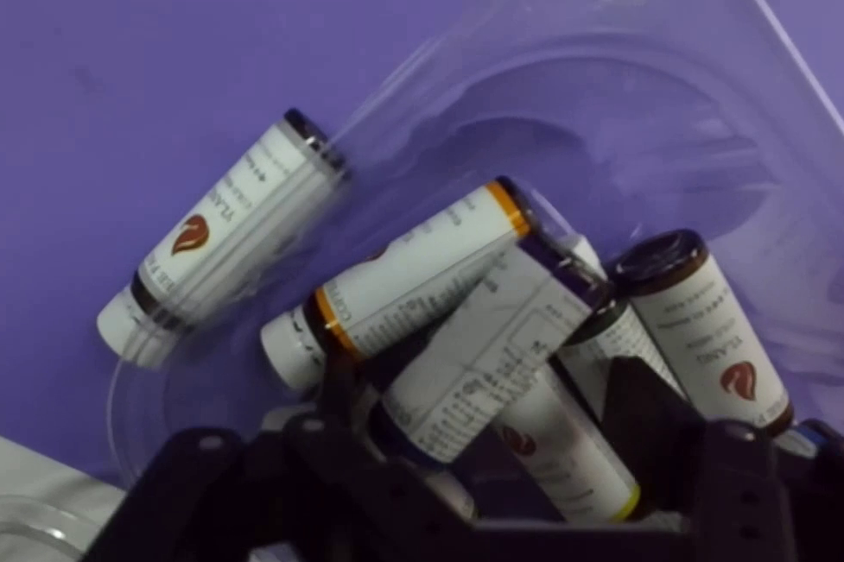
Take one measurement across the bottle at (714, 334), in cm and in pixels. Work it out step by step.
Actual span: about 2.3 cm
Edge pixels: (668, 363), (745, 316)
Apparent span = sqrt((745 - 668)^2 + (363 - 316)^2) = 90 px
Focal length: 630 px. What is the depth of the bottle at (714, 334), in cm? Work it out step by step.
Depth = focal length * actual span / apparent span = 630 * 2.3 / 90 = 16.1 cm
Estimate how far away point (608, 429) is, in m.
0.165
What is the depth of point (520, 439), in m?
0.172
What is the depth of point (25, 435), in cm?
19.9
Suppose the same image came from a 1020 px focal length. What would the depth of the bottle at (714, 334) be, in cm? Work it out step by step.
Depth = focal length * actual span / apparent span = 1020 * 2.3 / 90 = 26.1 cm
